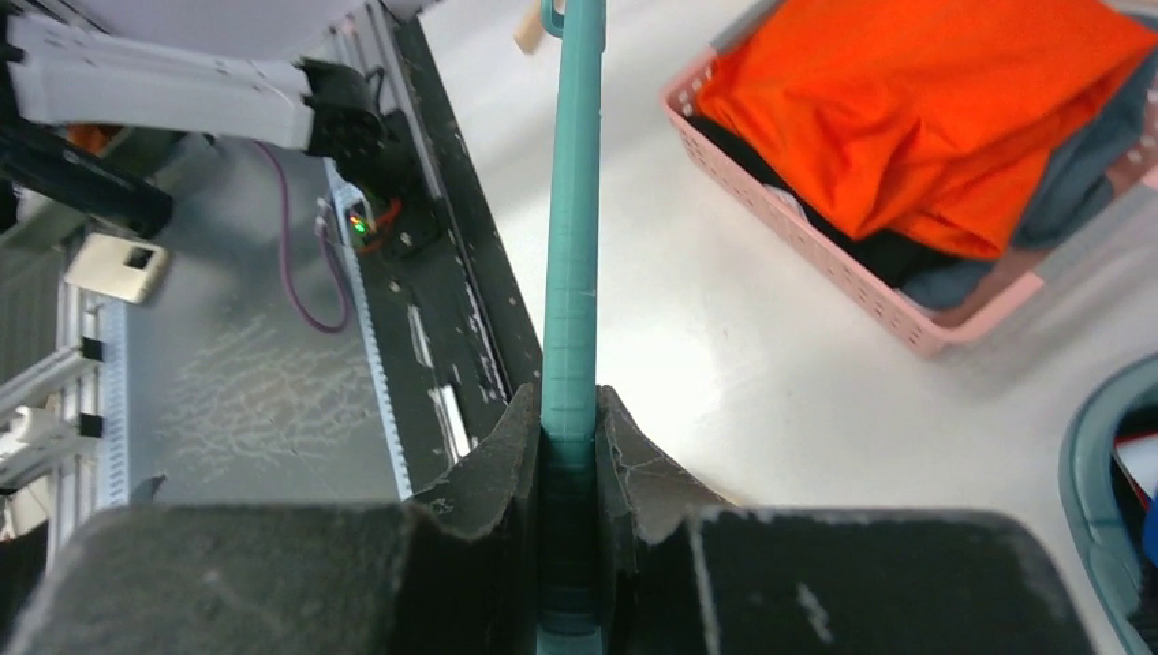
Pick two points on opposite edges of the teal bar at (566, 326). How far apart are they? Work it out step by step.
Physical span ≈ 1.0 cm
Edge pixels: (545, 326), (596, 326)
Apparent span = 596 − 545 = 51 px
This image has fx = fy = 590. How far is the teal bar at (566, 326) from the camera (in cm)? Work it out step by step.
Depth = focal length × physical span / apparent span = 590 × 1.0 / 51 = 11.6 cm
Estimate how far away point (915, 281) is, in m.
0.41
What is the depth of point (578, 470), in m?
0.11
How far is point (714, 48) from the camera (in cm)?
47.3
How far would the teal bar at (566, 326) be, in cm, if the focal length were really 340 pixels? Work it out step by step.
Depth = focal length × physical span / apparent span = 340 × 1.0 / 51 = 6.7 cm
